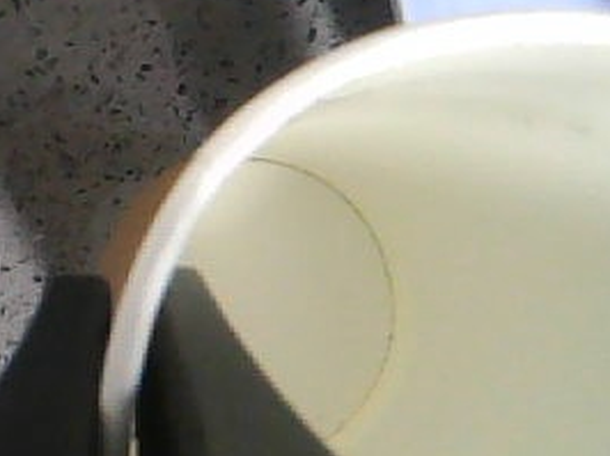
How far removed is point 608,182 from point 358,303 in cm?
6.5

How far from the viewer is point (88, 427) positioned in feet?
0.289

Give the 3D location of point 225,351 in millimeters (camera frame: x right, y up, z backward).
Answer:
(-7, -11, -100)

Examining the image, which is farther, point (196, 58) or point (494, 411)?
point (196, 58)

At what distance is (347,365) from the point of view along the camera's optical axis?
0.207 meters

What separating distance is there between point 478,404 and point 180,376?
9.4 cm

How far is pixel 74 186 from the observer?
0.712 feet

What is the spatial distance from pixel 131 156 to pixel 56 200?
1.7 centimetres

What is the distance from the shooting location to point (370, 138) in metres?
0.168

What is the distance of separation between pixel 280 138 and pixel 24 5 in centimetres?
7.2

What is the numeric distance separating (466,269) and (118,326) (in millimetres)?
99

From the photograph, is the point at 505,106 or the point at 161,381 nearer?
the point at 161,381

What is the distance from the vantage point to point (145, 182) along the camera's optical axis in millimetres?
221

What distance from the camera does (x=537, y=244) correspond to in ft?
0.564

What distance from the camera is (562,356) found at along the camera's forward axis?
0.556 feet

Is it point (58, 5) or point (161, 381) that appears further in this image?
point (58, 5)

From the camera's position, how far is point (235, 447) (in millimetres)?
86

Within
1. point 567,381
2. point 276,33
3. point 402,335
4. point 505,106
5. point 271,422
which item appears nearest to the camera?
point 271,422

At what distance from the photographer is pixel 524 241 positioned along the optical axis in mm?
174

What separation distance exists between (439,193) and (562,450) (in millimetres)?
42

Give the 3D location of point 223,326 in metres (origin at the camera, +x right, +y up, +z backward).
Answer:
(-0.007, -0.009, -0.105)

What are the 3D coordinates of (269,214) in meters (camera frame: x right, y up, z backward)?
(-0.006, 0.002, -0.202)

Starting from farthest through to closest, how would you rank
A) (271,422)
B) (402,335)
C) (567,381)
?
(402,335)
(567,381)
(271,422)
